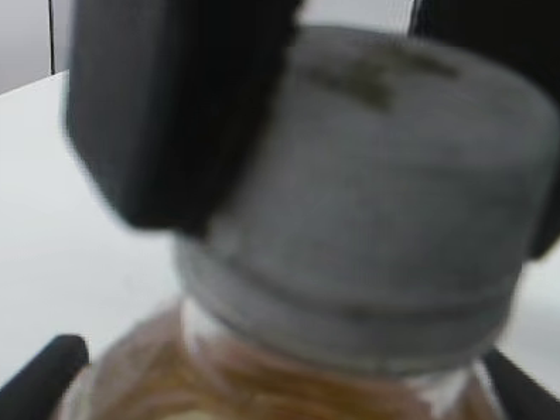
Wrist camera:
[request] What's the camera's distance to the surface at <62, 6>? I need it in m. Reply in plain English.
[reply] From where the picture was taken, the surface at <62, 6> is about 0.695 m away.
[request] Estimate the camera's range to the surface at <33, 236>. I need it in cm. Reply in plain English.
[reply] From the viewpoint of this photo, the surface at <33, 236> is 38.7 cm away.
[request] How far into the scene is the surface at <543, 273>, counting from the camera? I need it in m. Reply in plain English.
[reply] The surface at <543, 273> is at a depth of 0.419 m.
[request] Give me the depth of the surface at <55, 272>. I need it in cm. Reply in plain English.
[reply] The surface at <55, 272> is at a depth of 36.0 cm.
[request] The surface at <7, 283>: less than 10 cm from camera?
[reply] No
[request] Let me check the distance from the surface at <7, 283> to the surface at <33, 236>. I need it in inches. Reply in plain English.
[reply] The distance separating the surface at <7, 283> and the surface at <33, 236> is roughly 1.8 in.
